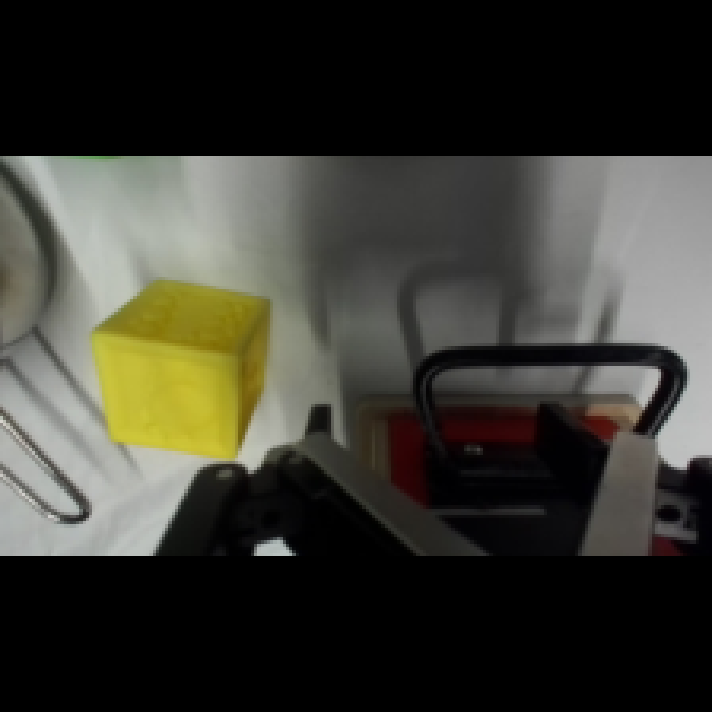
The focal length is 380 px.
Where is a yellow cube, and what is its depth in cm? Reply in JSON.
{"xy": [182, 367], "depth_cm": 15.1}
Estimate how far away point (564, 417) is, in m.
0.128
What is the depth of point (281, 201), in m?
0.167
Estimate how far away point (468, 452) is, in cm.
18.7
